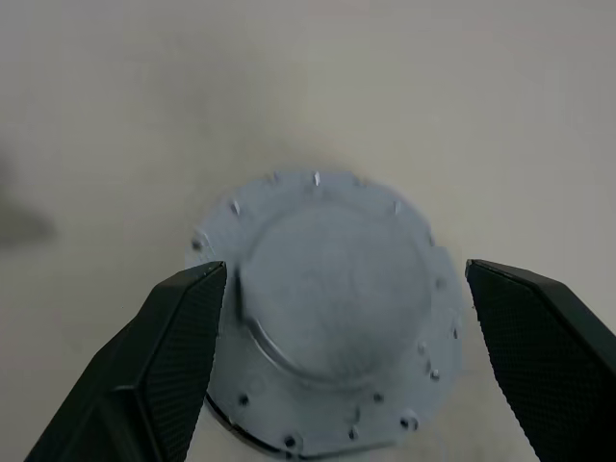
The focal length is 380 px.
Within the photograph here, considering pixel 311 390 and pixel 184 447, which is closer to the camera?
pixel 184 447

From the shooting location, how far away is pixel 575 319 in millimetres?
64

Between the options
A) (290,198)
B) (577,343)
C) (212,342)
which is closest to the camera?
(577,343)

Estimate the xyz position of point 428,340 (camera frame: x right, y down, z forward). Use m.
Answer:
(0.037, 0.032, 0.112)

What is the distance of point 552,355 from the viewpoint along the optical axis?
0.066 meters

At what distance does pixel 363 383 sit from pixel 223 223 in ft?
0.195

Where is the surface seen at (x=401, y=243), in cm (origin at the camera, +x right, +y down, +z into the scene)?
(3.1, 0.4, 12.0)

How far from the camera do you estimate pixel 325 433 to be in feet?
0.318

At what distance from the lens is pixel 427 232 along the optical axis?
0.126 m

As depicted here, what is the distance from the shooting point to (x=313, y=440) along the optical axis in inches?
3.77

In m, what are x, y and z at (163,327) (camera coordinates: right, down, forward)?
(-0.024, 0.016, 0.064)

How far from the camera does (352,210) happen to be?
12.2 centimetres

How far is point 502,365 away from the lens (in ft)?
0.273

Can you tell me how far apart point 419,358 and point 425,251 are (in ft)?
0.109

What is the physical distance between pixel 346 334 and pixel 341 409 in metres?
0.019

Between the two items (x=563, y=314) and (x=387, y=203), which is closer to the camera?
(x=563, y=314)

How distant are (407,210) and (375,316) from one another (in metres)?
0.039

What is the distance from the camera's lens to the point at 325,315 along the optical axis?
10.6cm

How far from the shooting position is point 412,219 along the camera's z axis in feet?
0.414

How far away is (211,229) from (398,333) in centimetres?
6.1

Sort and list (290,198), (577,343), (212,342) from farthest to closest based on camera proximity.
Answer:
(290,198) → (212,342) → (577,343)
